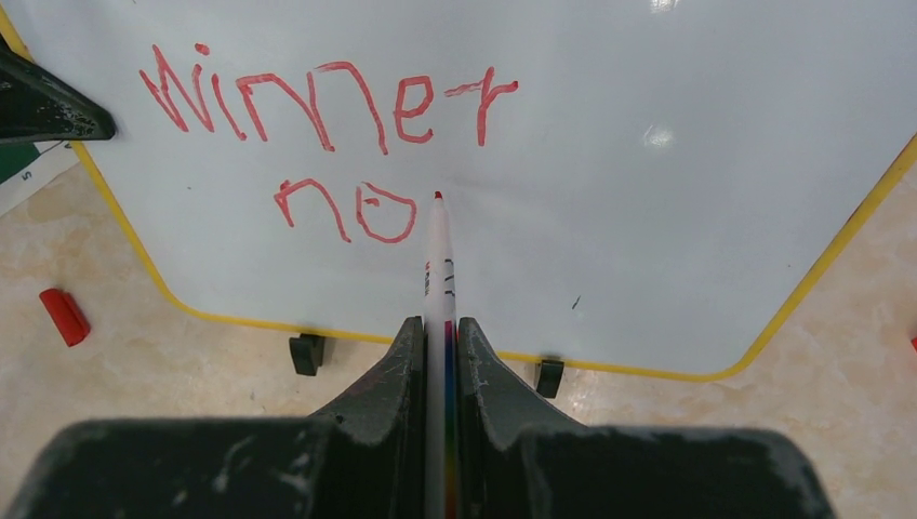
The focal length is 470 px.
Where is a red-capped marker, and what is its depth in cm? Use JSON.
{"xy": [65, 313], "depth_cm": 31.6}
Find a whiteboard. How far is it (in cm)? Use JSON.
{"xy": [663, 150], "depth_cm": 18.0}
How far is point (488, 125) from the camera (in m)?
0.183
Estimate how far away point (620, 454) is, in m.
0.033
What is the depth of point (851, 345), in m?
0.299
